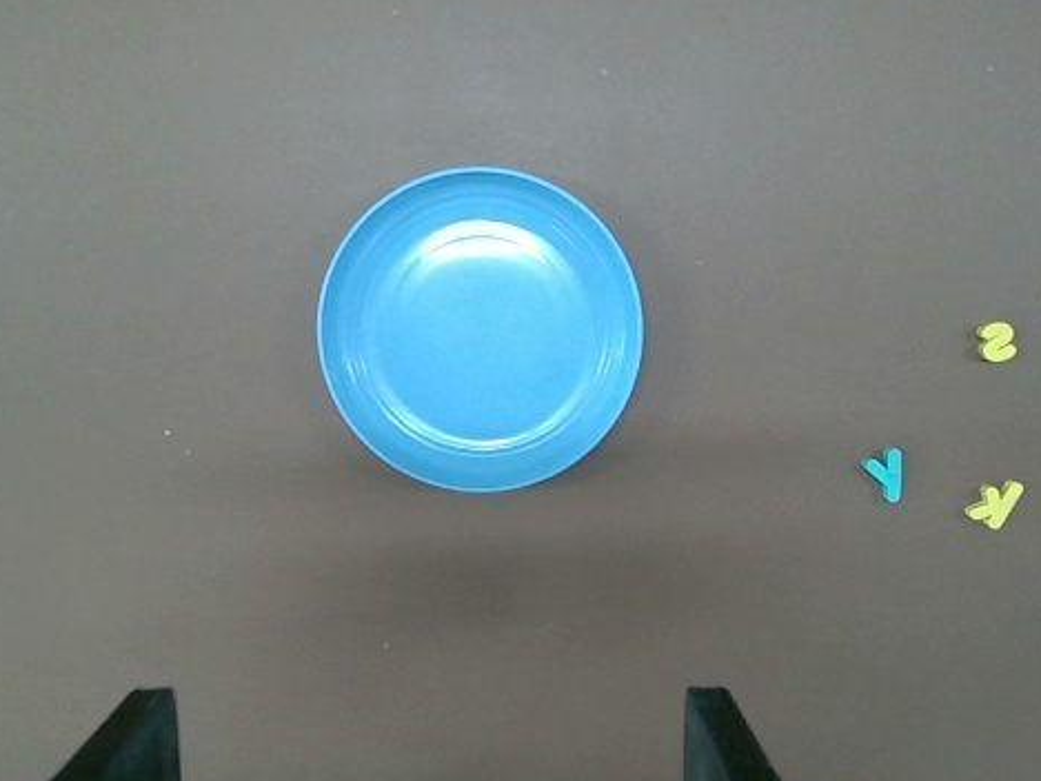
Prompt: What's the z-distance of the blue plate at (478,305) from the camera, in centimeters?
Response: around 53.8 cm

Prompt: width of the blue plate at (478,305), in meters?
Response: around 0.196 m

